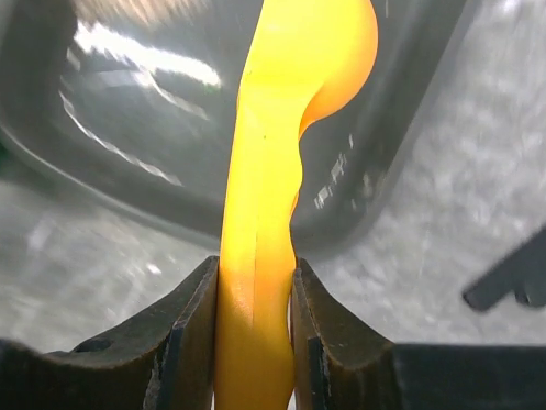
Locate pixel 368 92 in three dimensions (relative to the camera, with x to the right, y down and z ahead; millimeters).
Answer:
(70, -83, 320)

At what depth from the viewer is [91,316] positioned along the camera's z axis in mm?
322

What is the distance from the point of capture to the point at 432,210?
333 millimetres

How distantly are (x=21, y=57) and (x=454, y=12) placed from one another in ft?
1.00

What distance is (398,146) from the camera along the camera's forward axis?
1.068 ft

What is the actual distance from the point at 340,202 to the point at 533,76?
17.8cm

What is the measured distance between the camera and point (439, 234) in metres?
0.34

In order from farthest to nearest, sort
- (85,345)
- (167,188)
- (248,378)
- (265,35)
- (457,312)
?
(457,312) > (167,188) > (265,35) > (248,378) > (85,345)

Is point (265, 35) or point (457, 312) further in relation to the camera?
point (457, 312)

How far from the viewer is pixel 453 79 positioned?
0.33 m

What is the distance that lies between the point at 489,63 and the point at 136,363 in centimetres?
35.0

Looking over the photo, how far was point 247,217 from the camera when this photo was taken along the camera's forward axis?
0.417ft

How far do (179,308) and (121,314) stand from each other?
254 millimetres

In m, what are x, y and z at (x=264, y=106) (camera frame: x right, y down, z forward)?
(-0.003, -0.031, 0.136)

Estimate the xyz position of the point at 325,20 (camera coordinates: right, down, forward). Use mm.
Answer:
(17, -59, 138)

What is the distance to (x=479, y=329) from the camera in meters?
0.34

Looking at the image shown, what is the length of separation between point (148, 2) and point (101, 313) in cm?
23.0

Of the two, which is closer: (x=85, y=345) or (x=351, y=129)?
(x=85, y=345)

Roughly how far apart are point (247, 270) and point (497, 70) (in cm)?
29.7

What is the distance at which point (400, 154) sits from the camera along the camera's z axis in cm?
32.6

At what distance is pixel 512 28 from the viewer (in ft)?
1.07

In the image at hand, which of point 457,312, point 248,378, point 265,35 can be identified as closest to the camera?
point 248,378
